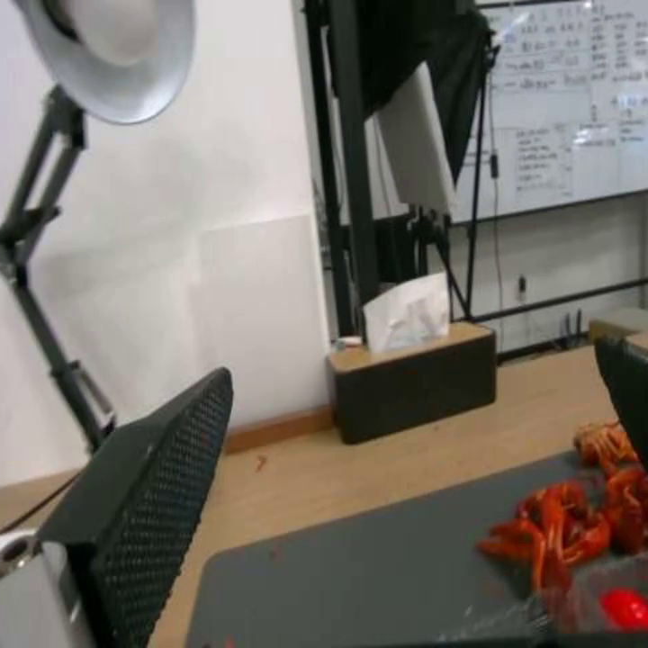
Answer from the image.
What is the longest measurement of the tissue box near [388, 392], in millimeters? about 228 mm
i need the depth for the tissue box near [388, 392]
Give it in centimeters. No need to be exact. about 58 cm
